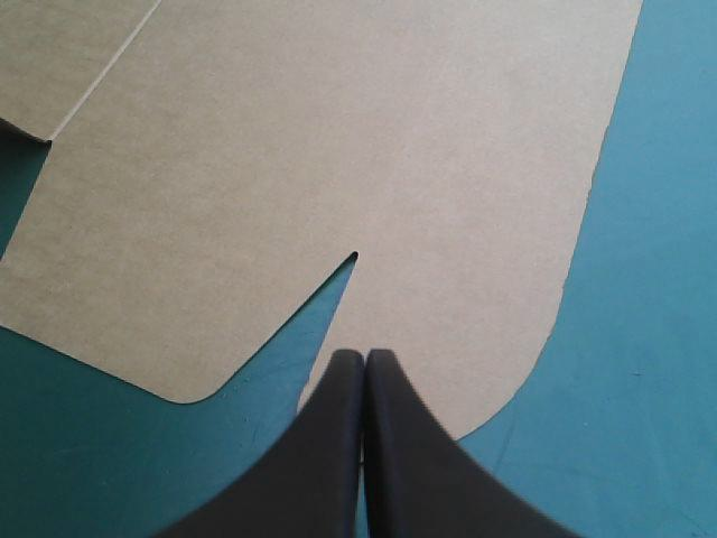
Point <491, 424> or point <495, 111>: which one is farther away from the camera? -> Point <495, 111>.
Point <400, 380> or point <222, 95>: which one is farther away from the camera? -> Point <222, 95>.
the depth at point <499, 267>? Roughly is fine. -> Roughly 28 cm.
